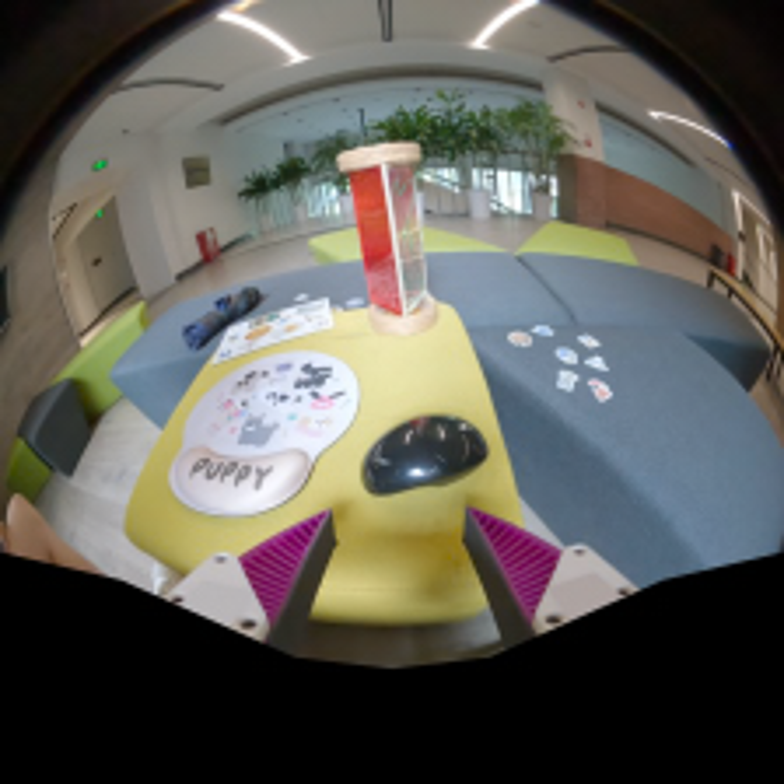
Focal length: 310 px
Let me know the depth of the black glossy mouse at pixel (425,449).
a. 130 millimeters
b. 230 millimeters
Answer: b
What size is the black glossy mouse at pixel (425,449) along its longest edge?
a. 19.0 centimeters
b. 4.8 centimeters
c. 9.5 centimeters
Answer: c
